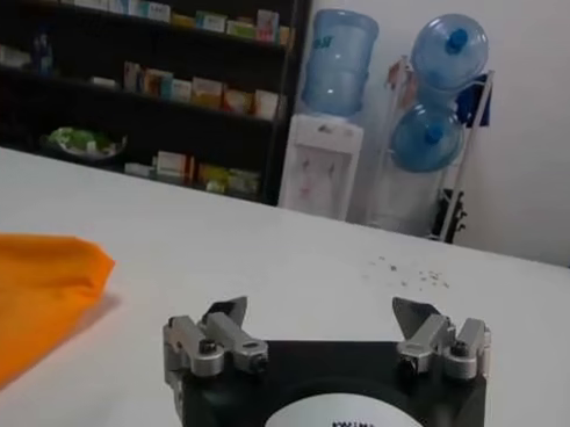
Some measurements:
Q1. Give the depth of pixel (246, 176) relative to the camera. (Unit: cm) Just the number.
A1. 188.9

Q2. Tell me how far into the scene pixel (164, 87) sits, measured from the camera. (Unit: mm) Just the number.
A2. 1874

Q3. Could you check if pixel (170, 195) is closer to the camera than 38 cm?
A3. no

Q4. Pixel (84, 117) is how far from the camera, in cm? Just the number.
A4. 204.9

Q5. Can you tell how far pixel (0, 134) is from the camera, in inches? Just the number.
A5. 77.2

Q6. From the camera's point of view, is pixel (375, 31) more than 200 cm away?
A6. no

